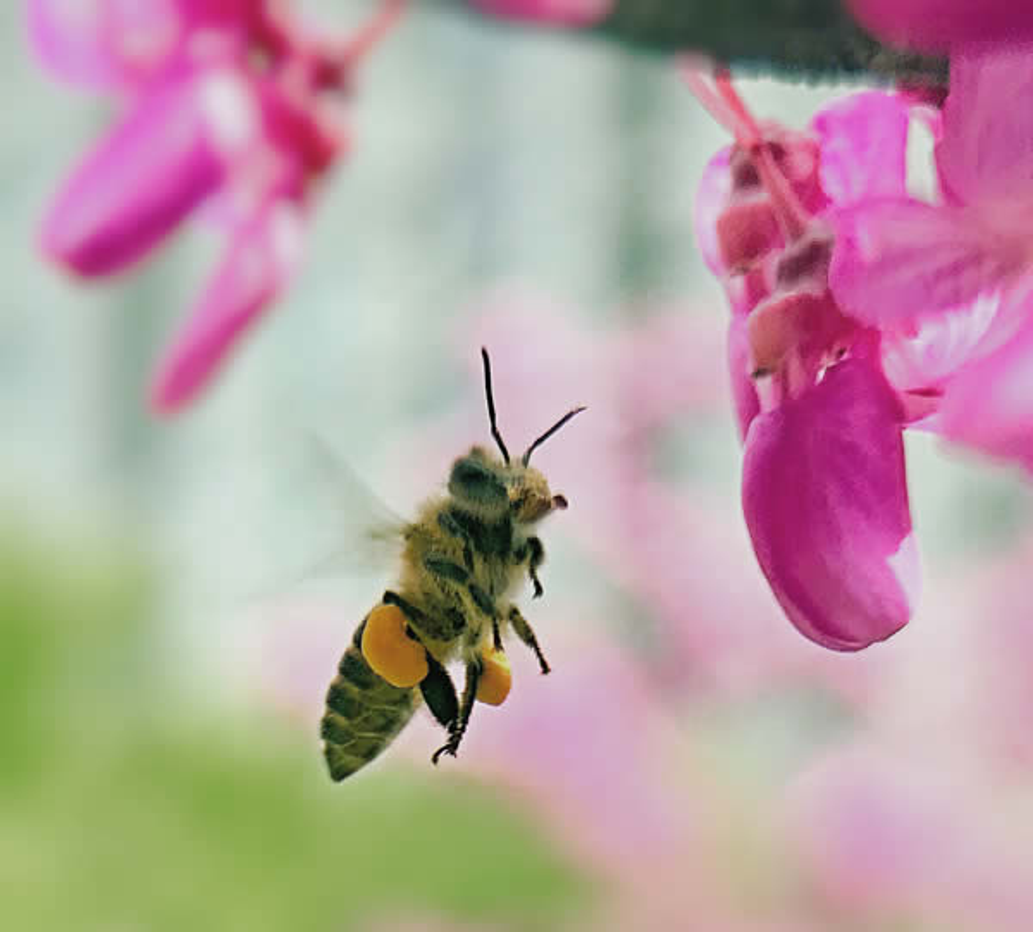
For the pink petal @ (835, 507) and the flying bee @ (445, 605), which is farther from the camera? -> the flying bee
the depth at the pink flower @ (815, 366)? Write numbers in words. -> three inches
